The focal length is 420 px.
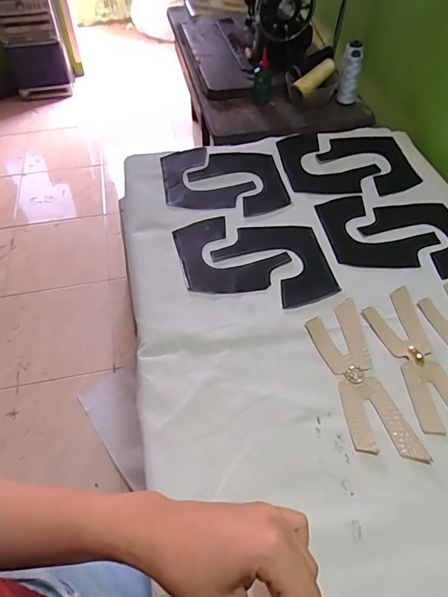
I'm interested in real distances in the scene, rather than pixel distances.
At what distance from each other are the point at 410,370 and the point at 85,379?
1061mm

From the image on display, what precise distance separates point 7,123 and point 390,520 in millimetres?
2553

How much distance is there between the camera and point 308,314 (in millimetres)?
633

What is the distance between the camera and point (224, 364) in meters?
0.583

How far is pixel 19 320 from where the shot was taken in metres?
1.505

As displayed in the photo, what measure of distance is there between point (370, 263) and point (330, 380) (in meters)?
0.231

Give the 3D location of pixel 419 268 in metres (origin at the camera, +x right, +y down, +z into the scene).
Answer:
(0.311, -0.048, 0.684)

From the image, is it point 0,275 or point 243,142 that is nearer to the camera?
point 243,142

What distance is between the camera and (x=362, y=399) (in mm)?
551

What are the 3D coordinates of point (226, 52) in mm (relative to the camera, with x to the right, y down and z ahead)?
(5, -631, 1077)

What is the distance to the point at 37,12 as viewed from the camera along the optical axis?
2.131 metres

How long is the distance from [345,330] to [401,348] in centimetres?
7.6

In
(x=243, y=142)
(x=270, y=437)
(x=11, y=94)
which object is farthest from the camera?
(x=11, y=94)

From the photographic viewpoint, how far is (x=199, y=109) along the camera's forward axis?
3.513ft

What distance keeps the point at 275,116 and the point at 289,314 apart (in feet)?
1.819

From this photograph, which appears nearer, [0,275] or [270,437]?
[270,437]

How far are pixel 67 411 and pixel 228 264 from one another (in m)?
0.877

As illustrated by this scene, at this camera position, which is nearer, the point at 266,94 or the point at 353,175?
the point at 353,175

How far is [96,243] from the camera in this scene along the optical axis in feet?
6.040

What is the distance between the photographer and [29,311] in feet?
5.003

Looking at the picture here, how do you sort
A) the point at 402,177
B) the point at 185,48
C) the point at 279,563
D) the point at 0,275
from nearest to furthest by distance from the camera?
the point at 279,563 → the point at 402,177 → the point at 185,48 → the point at 0,275

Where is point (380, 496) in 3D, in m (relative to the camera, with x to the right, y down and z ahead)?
(0.173, 0.219, 0.478)

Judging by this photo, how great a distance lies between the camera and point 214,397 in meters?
0.551
